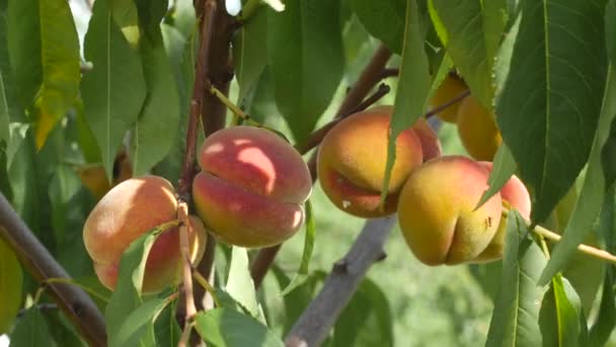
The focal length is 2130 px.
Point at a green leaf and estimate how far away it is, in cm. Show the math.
Location: (306, 252)
Edge pixels: (286, 294), (311, 203)
Apparent size = √((311 - 286)² + (294 - 203)²) = 94 px
True size ≈ 5.5 cm
Distance from the camera = focal length × true size / apparent size = 2130 × 5.5 / 94 = 124.6 cm
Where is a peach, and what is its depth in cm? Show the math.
Location: (134, 222)
Edge pixels: (92, 210), (200, 258)
Apparent size = √((200 - 92)² + (258 - 210)²) = 118 px
True size ≈ 6.0 cm
Distance from the camera = focal length × true size / apparent size = 2130 × 6.0 / 118 = 108.3 cm
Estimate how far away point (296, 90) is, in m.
1.211
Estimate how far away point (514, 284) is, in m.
1.131
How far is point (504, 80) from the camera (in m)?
1.006
